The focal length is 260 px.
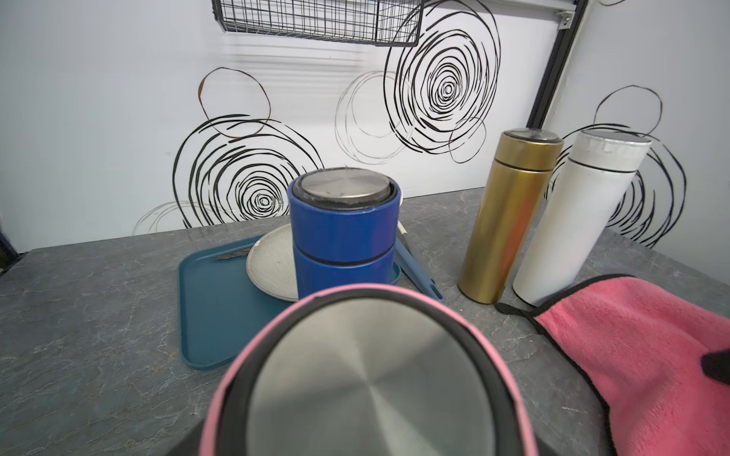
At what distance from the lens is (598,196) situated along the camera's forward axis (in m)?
0.288

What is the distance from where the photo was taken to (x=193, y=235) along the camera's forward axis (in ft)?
1.611

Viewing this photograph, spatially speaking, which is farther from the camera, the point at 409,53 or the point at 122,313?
the point at 409,53

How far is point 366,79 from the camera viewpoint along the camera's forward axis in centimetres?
55.0

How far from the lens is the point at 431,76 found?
0.593 m

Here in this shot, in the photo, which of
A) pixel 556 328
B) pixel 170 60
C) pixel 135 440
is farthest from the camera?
pixel 170 60

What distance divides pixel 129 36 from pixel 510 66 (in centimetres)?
78.7

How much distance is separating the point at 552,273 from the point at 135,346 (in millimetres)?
532

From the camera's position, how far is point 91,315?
1.091 feet

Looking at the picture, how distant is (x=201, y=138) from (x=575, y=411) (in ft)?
2.211

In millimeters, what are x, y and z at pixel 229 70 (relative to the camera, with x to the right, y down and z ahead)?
(-242, -273, 462)

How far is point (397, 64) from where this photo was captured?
556 millimetres

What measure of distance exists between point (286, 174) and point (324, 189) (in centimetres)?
48.2

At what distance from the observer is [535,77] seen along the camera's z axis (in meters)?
0.685

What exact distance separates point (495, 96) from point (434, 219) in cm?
37.1

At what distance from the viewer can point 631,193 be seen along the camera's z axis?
582mm

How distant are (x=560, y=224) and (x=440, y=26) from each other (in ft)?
1.541

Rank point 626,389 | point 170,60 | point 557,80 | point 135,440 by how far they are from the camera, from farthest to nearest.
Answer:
point 557,80 → point 170,60 → point 626,389 → point 135,440

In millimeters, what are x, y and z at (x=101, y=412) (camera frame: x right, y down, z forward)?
(-250, 163, 243)

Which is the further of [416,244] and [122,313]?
[416,244]

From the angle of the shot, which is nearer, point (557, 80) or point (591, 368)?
point (591, 368)

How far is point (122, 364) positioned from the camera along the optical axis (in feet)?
0.925

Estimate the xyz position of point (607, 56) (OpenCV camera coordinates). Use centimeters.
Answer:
(56.3, -37.6, 58.6)
